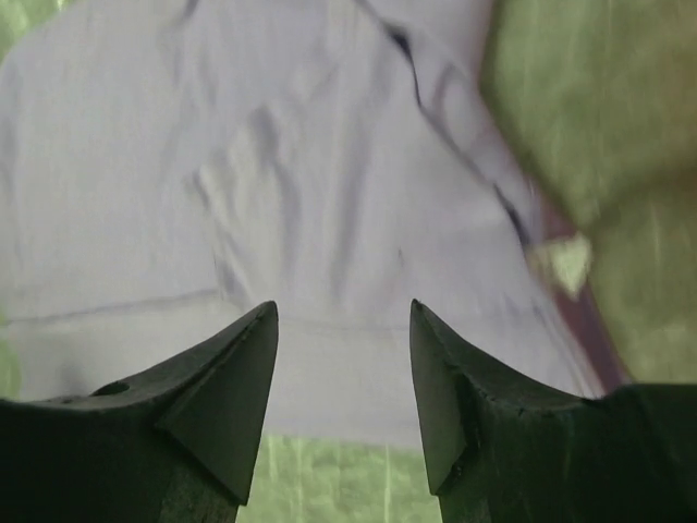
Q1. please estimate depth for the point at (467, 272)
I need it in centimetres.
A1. 23.0 cm.

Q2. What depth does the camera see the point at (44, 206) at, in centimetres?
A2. 41.5 cm.

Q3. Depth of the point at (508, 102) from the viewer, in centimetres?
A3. 19.9 cm.

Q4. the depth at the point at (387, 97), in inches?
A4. 8.8 in.

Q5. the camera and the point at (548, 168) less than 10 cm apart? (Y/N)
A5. N.

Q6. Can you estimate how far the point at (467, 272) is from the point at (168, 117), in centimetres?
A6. 23.4 cm.

